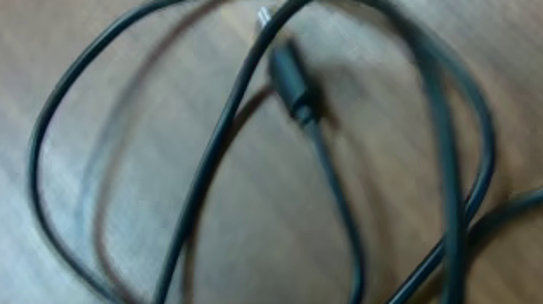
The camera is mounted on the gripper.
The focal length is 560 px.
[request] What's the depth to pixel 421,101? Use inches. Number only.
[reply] 5.6
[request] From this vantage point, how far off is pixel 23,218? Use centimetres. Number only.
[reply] 19.1
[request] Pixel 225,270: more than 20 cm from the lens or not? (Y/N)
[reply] N
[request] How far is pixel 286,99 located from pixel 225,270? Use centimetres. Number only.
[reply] 5.1
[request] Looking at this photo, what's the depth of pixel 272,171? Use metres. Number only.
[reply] 0.157
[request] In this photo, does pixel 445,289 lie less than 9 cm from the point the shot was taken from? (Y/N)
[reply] N
